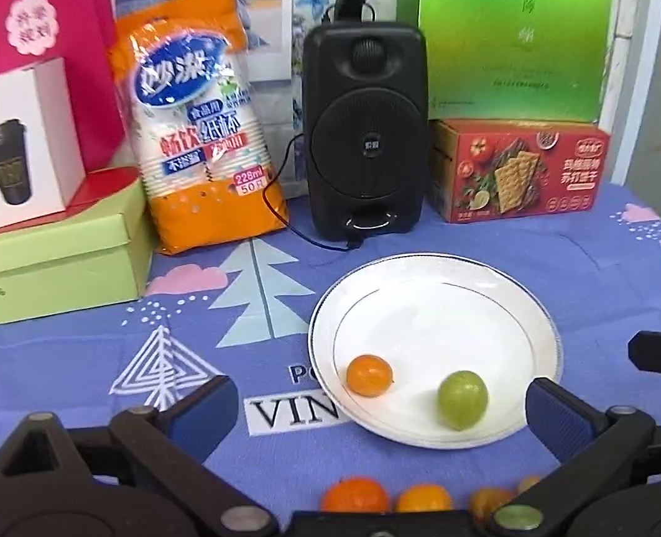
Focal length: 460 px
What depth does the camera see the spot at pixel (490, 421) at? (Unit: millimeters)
304 mm

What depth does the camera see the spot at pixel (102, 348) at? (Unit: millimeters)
371 mm

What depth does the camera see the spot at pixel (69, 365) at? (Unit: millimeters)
353 mm

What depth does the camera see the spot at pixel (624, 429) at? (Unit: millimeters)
76 mm

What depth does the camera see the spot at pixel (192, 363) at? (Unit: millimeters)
363 mm

